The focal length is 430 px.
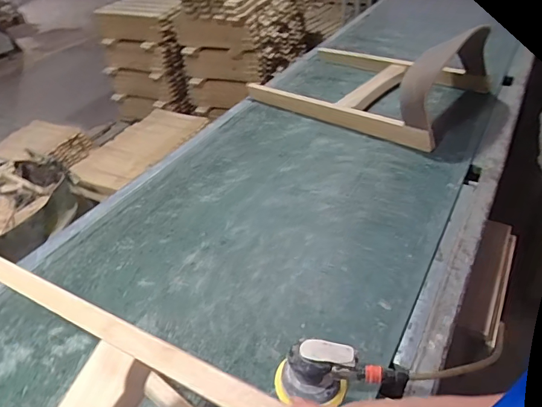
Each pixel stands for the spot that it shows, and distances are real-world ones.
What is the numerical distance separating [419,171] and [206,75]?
1466 millimetres

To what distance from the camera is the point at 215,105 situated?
8.038 ft

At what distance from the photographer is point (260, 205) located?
112.8 centimetres

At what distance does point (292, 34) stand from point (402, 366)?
7.853ft

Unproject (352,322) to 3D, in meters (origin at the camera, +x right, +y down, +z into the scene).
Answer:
(0.155, 0.226, 0.824)

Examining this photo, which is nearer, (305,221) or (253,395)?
(253,395)

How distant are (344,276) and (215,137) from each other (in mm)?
687

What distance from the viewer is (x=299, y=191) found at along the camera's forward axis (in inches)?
46.05

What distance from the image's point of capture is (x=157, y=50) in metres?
2.264

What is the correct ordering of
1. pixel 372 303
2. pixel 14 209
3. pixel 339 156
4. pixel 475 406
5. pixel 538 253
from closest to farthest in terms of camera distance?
pixel 475 406 → pixel 372 303 → pixel 339 156 → pixel 14 209 → pixel 538 253

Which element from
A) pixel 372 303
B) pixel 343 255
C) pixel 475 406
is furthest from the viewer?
pixel 343 255

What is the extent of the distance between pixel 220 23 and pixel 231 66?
0.229 meters

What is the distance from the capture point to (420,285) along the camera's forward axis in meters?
0.883

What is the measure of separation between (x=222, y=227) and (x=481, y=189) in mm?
683

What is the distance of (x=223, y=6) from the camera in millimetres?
2017

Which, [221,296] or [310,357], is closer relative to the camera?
[310,357]

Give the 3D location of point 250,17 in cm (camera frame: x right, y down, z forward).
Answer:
(-9.9, -91.0, 211.9)

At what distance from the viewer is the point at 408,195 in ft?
3.686

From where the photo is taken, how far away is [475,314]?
0.969m

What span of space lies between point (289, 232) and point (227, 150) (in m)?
0.423

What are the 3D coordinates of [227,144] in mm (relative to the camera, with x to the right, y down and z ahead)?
(-137, -186, 1367)

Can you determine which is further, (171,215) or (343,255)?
(171,215)

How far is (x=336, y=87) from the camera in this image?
1681 millimetres
